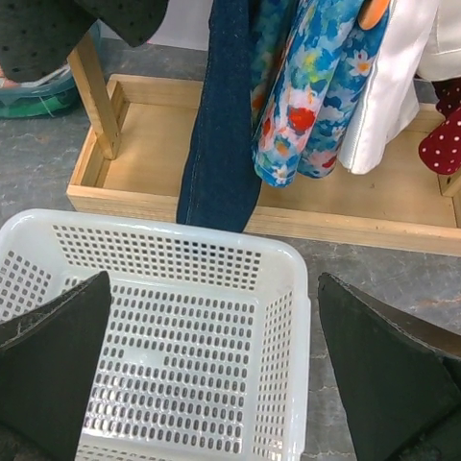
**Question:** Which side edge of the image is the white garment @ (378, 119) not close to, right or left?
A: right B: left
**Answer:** B: left

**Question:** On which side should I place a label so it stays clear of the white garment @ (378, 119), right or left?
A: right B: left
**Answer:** B: left

